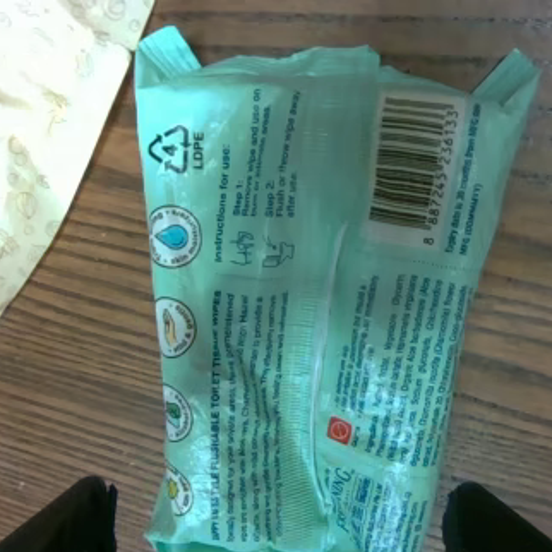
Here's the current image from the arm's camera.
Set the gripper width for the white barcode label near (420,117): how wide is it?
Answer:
about 0.015 meters
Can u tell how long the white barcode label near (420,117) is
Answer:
about 0.028 meters
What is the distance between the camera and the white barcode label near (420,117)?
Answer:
about 0.102 meters
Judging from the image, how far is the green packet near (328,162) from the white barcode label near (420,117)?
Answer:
about 0.019 meters
